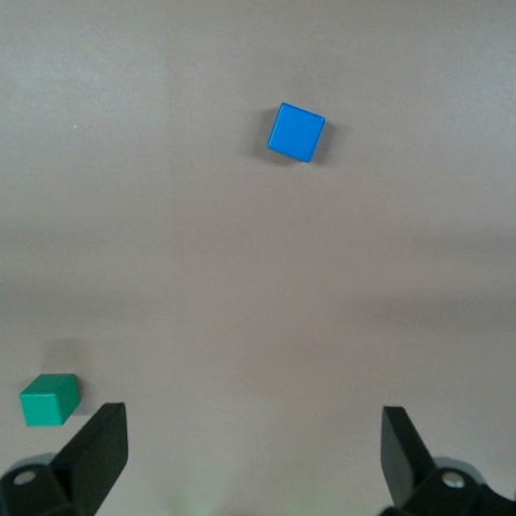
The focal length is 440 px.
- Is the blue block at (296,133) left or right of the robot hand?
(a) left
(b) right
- (b)
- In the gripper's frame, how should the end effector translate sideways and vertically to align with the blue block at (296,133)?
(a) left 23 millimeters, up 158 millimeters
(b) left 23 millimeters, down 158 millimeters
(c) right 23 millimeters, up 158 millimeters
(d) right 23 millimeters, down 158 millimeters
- (c)
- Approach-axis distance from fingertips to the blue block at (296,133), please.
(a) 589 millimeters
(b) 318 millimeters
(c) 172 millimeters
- (b)
